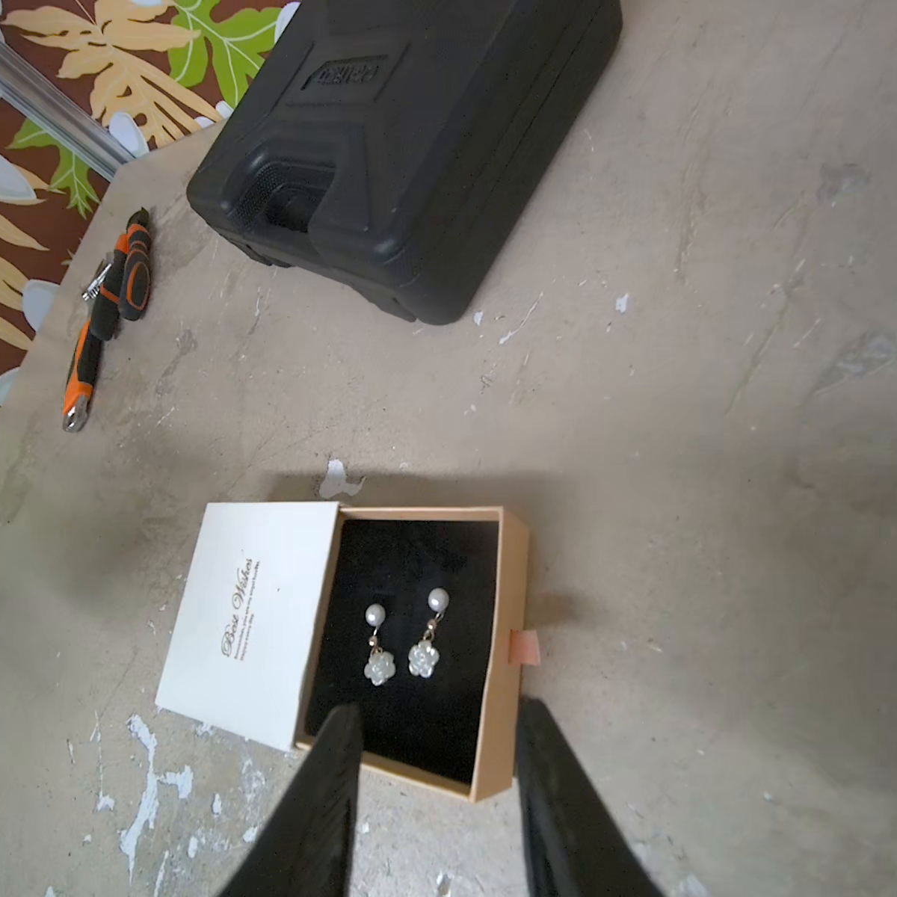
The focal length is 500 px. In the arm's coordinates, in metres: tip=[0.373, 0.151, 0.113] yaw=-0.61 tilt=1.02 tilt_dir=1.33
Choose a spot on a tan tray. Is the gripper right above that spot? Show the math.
Tan tray: pixel (504, 661)
Where the gripper would land: (585, 726)
Offset right in the image: about -0.018 m
Offset up in the image: about 0.018 m
Image right, in the arm's axes = (cos(yaw), sin(yaw)) = (cos(-0.61), sin(-0.61)) = (0.820, -0.573)
Image up, in the arm's axes = (-sin(yaw), cos(yaw)) = (0.573, 0.820)
Move = offset right * image right + offset up * image up = -0.018 * (0.820, -0.573) + 0.018 * (0.573, 0.820) = (-0.004, 0.025) m
Target = tip + move = (0.373, 0.151) + (-0.004, 0.025) = (0.369, 0.176) m
Length of the move = sqrt((-0.004)^2 + 0.025^2) = 0.025 m
Lined up (within 0.02 m)? 0.025 >= 0.02, so no
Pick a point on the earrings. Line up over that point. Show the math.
Earrings: pixel (425, 661)
Where the gripper would land: (585, 726)
Offset right in the image: about -0.049 m
Offset up in the image: about 0.019 m
Image right, in the arm's axes = (cos(yaw), sin(yaw)) = (cos(-0.61), sin(-0.61)) = (0.820, -0.573)
Image up, in the arm's axes = (-sin(yaw), cos(yaw)) = (0.573, 0.820)
Move = offset right * image right + offset up * image up = -0.049 * (0.820, -0.573) + 0.019 * (0.573, 0.820) = (-0.029, 0.044) m
Target = tip + move = (0.373, 0.151) + (-0.029, 0.044) = (0.344, 0.195) m
Length of the move = sqrt((-0.029)^2 + 0.044^2) = 0.053 m
Already lined up (within 0.02 m)? 0.053 >= 0.02, so no
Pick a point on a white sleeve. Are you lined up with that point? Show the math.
White sleeve: pixel (247, 622)
Where the gripper would land: (585, 726)
Offset right in the image: about -0.134 m
Offset up in the image: about 0.036 m
Image right, in the arm's axes = (cos(yaw), sin(yaw)) = (cos(-0.61), sin(-0.61)) = (0.820, -0.573)
Image up, in the arm's axes = (-sin(yaw), cos(yaw)) = (0.573, 0.820)
Move = offset right * image right + offset up * image up = -0.134 * (0.820, -0.573) + 0.036 * (0.573, 0.820) = (-0.089, 0.106) m
Target = tip + move = (0.373, 0.151) + (-0.089, 0.106) = (0.284, 0.257) m
Length of the move = sqrt((-0.089)^2 + 0.106^2) = 0.138 m
Lined up (within 0.02 m)? 0.138 >= 0.02, so no
